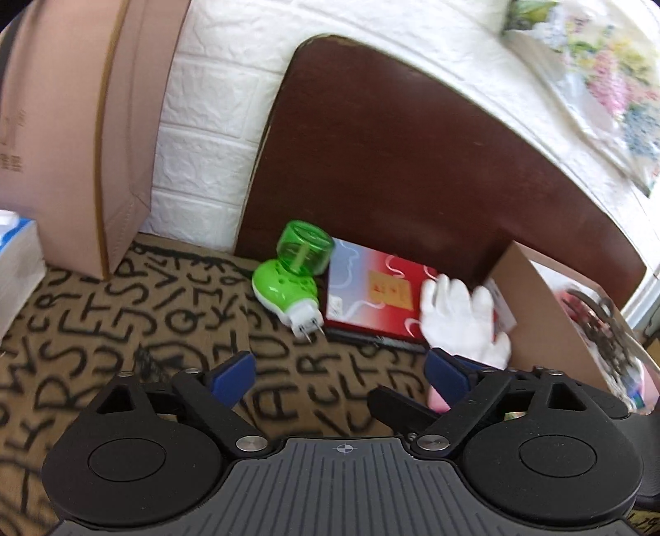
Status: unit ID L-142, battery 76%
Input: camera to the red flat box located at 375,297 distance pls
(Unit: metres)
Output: About 0.30 m
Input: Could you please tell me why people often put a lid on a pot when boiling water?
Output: A lid traps heat and steam, so the water boils sooner.
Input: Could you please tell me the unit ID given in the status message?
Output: The unit ID is L-142.
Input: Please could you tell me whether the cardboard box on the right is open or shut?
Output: The cardboard box on the right is open.
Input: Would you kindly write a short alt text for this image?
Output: Gripper view of assorted household items on a letter-print cloth.
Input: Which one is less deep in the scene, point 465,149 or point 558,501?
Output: Point 558,501
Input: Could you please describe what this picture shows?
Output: A robot gripper's dark jaws are in front of a letter-patterned brown surface holding a green and white plug-in device, a red and blue box, a white glove and an open cardboard box, with a dark brown board leaning against a white brick-textured wall.
